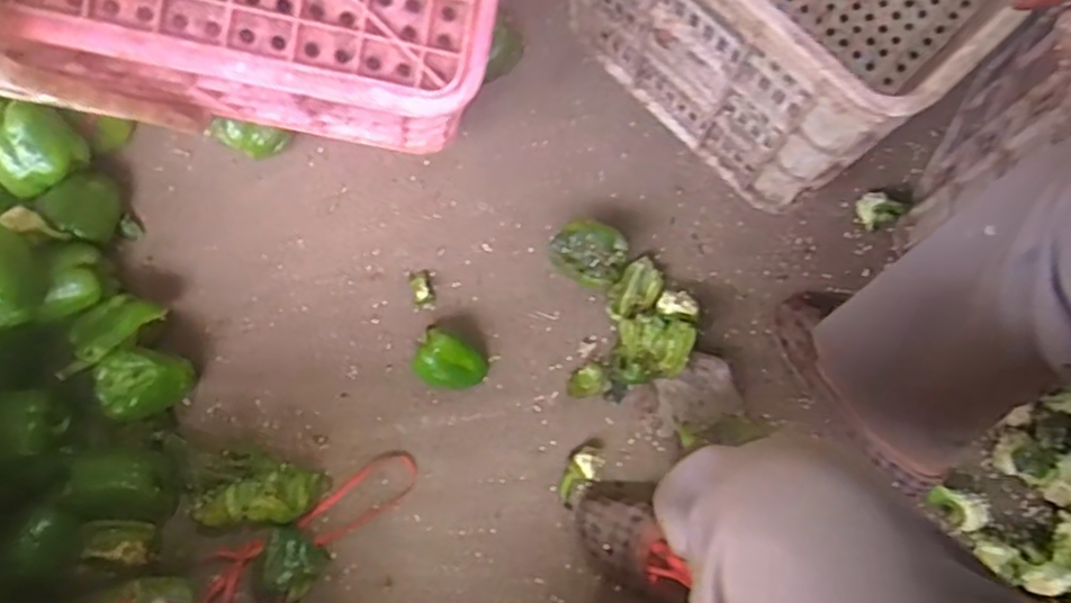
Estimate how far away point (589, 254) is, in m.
0.773
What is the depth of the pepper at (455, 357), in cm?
76.8
